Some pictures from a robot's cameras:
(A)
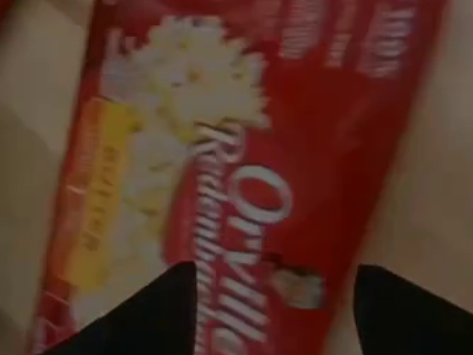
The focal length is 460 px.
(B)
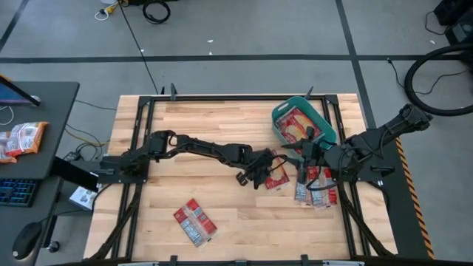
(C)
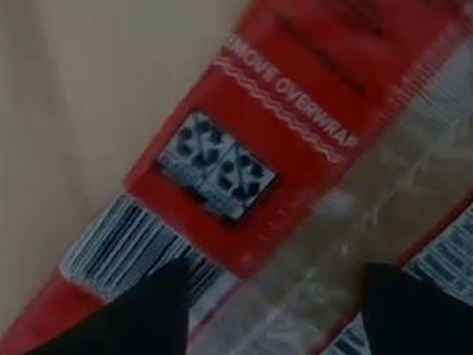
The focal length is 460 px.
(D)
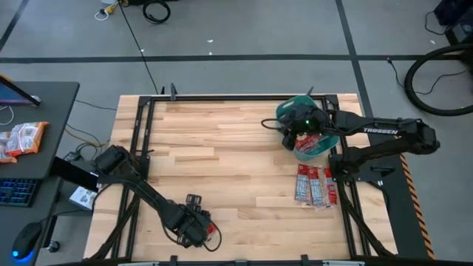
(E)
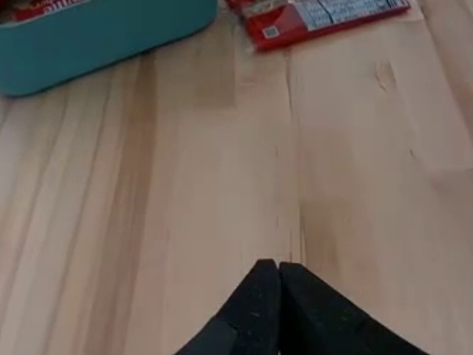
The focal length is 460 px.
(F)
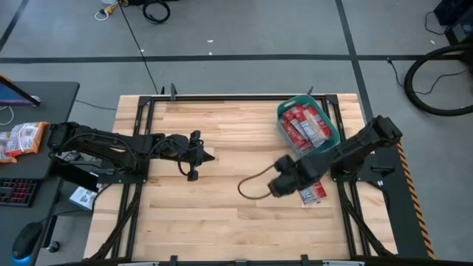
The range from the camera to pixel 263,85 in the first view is 11 centimetres.
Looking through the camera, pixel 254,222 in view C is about 11 centimetres away.
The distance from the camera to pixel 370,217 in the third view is 10 centimetres.
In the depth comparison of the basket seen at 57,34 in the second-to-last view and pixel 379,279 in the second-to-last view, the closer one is pixel 379,279 in the second-to-last view.
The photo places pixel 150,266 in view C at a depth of 11 centimetres.
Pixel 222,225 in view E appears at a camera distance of 30 centimetres.
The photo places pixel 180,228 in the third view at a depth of 11 centimetres.
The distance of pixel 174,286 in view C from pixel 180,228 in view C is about 2 centimetres.
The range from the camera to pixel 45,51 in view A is 16 centimetres.
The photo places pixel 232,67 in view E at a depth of 42 centimetres.
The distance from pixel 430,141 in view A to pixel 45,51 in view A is 13 centimetres.
